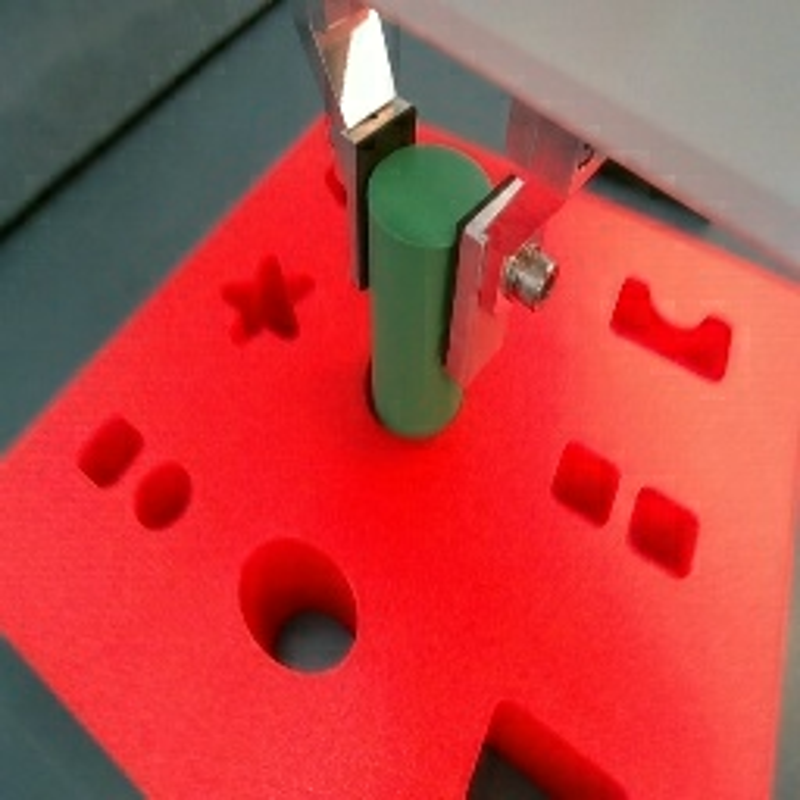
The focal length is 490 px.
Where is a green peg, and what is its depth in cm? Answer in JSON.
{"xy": [407, 314], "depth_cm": 13.1}
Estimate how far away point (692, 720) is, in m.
0.124
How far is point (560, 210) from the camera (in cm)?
21.6
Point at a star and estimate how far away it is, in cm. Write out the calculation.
Pixel: (270, 304)
Opposite edges: (226, 300), (304, 295)
Size in pixels = √((304 − 226)² + (300 − 295)²) = 78 px
Actual size ≈ 3.2 cm
Distance from the camera = focal length × actual size ÷ size in pixels = 490 × 3.2 ÷ 78 = 20.1 cm
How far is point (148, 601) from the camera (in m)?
0.140
